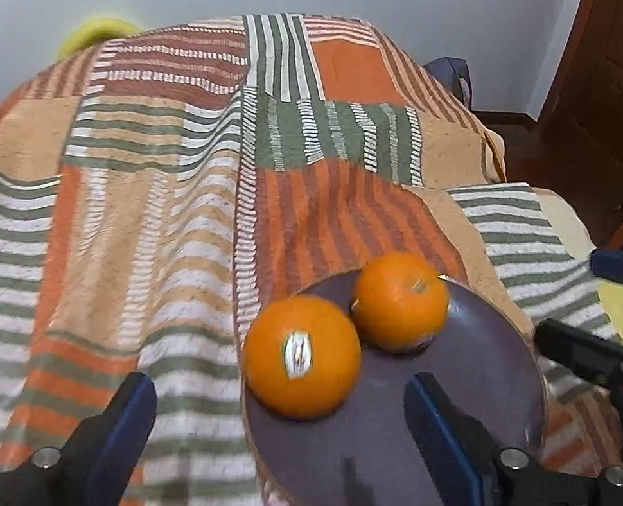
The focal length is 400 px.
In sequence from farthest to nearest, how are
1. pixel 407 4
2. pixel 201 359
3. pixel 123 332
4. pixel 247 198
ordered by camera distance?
1. pixel 407 4
2. pixel 247 198
3. pixel 123 332
4. pixel 201 359

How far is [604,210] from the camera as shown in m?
1.597

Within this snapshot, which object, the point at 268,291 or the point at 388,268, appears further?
the point at 268,291

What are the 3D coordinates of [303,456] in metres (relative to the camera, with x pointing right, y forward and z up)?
(-0.003, 0.196, -0.111)

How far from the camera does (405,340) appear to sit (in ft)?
0.755

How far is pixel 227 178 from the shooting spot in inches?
12.49

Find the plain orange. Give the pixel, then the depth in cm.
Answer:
(401, 300), 23.0 cm

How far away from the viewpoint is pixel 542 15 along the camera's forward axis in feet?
4.803

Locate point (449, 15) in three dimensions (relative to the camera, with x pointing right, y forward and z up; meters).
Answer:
(0.579, 1.341, 0.974)

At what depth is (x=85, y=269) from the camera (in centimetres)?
24.7

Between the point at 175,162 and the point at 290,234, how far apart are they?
0.153m

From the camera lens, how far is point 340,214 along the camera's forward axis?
13.73 inches

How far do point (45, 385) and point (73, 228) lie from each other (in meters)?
0.153

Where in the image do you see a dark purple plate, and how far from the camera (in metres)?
[377, 438], 0.211 metres

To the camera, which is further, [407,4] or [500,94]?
[500,94]

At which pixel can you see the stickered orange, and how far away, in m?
[302, 356], 0.187 m

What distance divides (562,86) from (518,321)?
2.061 metres

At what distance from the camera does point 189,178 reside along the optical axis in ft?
1.142

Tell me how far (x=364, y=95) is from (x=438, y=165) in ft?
0.422

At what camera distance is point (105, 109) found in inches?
13.95
